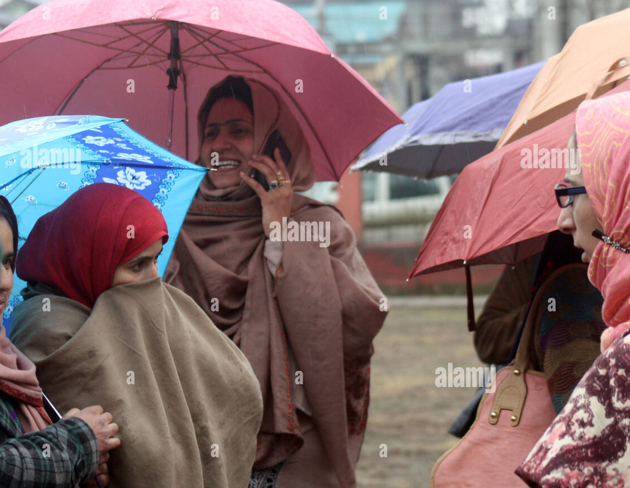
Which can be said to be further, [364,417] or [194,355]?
[364,417]

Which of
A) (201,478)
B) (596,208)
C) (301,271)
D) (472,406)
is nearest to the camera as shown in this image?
(596,208)

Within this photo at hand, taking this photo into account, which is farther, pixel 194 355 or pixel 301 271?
pixel 301 271

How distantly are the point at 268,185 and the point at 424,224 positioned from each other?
43.1 ft

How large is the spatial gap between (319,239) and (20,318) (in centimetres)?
120

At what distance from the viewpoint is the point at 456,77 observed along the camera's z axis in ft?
66.0

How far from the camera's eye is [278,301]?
291 cm

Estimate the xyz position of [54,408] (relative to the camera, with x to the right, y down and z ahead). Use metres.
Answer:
(-0.63, 0.40, 1.99)

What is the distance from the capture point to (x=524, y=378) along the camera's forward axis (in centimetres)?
253

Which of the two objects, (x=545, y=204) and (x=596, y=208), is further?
(x=545, y=204)

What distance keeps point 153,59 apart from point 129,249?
3.95 feet

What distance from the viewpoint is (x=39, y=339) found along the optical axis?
2.05 m

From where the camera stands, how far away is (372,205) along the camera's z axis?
1657 centimetres

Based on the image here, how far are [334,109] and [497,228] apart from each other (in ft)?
3.23

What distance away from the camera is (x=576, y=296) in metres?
2.60

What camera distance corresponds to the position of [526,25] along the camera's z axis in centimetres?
1928

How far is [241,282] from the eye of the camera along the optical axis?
114 inches

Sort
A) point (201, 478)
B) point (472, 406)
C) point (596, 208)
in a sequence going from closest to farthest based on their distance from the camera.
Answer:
point (596, 208), point (201, 478), point (472, 406)

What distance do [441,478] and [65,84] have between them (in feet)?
6.60

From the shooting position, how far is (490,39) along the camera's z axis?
20345 mm

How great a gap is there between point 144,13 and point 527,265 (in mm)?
1889

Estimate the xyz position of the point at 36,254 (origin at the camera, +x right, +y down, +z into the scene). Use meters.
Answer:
(-0.75, 0.03, 2.23)

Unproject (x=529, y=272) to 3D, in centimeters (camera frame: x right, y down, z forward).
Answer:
(89, 12, 345)
